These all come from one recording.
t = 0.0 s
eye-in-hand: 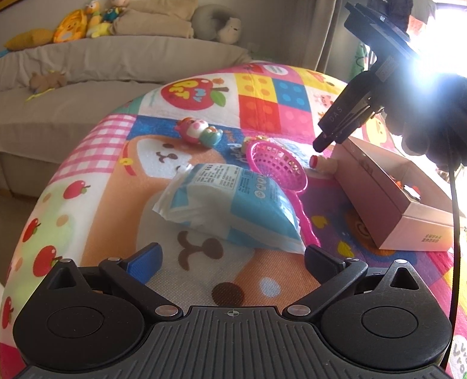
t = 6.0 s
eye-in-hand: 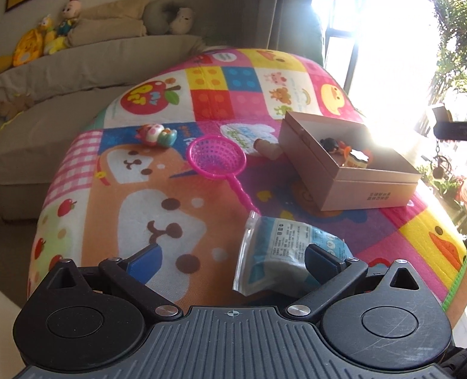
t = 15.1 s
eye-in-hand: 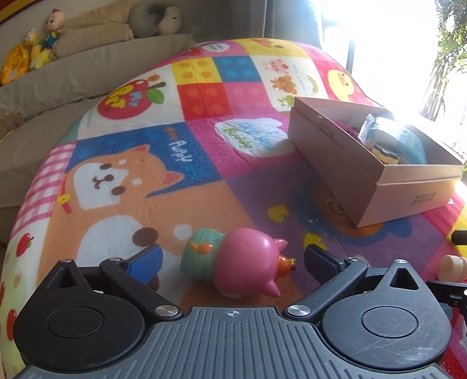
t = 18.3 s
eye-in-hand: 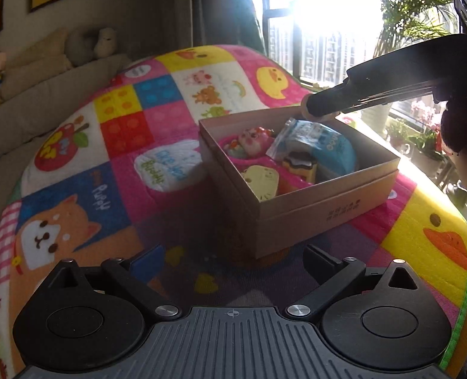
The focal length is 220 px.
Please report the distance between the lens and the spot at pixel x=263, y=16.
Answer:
The depth of the spot at pixel x=263, y=16 is 2.513 m.
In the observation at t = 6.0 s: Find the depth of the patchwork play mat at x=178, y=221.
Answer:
The camera sees the patchwork play mat at x=178, y=221 at a depth of 0.240 m.
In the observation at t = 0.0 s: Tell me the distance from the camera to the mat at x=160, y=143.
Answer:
The mat at x=160, y=143 appears at a camera distance of 0.303 m.
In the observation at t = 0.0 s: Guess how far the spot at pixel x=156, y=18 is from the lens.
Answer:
The camera is separated from the spot at pixel x=156, y=18 by 0.907 m.
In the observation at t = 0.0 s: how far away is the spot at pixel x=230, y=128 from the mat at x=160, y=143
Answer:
The distance from the mat at x=160, y=143 to the spot at pixel x=230, y=128 is 0.159 m.
